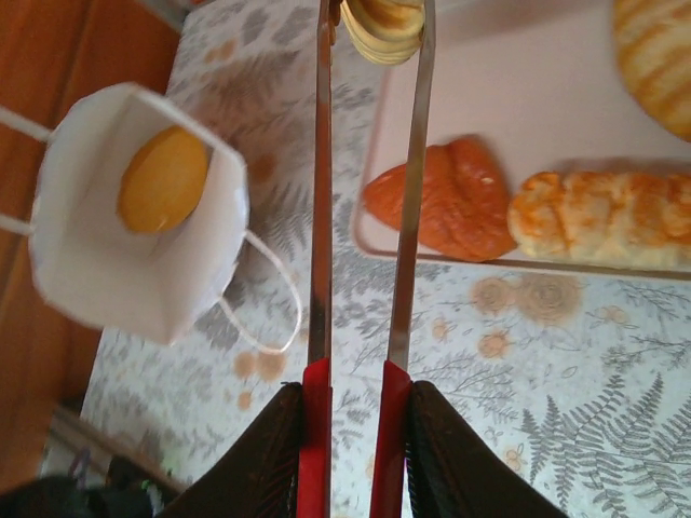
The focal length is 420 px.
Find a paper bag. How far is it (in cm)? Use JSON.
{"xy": [76, 248], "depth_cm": 48.5}
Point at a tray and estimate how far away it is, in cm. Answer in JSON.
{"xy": [518, 97], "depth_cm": 35.2}
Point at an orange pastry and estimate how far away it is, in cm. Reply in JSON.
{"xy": [443, 200], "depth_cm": 32.3}
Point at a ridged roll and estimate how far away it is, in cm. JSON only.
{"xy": [380, 27], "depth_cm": 16.0}
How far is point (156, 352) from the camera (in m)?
0.568
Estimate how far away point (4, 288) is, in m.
0.614
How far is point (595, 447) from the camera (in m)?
0.269
